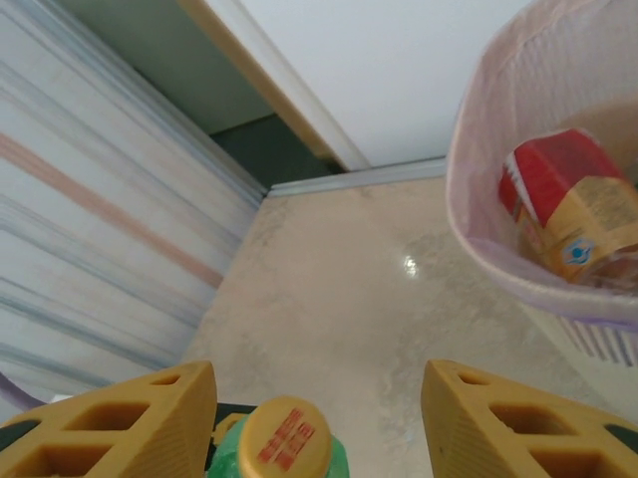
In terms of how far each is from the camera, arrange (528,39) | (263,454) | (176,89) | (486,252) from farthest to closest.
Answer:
(176,89) > (528,39) > (486,252) > (263,454)

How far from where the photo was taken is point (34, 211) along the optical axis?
2.283 ft

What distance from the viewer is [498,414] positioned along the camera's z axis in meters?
0.071

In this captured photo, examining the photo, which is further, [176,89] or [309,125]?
[176,89]

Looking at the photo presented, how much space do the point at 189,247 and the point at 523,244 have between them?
78.4cm

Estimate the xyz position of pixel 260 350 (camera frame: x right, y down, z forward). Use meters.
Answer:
(-0.099, 0.201, 0.696)

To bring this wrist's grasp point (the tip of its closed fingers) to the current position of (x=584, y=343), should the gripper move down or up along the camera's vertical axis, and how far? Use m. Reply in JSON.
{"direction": "down", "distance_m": 0.026}

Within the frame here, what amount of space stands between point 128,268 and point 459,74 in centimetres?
72.2

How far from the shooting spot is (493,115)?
0.279 m

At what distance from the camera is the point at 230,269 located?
0.907 m

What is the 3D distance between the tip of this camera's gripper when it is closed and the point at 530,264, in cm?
13.2

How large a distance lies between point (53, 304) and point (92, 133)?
1.088ft

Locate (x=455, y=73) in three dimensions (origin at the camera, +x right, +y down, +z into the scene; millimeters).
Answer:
(213, -252, 600)

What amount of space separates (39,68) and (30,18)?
0.269ft

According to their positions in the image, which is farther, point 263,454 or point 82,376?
point 82,376

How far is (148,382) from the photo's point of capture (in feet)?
0.258

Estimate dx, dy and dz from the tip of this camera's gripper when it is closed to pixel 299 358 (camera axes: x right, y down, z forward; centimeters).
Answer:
(-2.8, 16.3, 53.7)

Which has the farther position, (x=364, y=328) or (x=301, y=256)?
(x=301, y=256)

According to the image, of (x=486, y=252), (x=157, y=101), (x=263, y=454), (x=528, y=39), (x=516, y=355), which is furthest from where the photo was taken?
(x=157, y=101)

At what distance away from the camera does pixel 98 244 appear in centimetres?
77.2

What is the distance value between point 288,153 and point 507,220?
2600 millimetres

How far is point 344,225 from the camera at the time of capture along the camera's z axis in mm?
746

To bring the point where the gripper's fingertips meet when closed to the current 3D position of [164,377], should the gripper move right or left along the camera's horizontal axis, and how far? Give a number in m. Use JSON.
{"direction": "left", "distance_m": 0.033}

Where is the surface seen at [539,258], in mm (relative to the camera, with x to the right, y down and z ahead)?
(138, 13, 241)

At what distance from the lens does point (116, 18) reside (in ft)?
9.918

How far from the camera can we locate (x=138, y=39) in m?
3.129

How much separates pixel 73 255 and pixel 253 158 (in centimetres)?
244.7
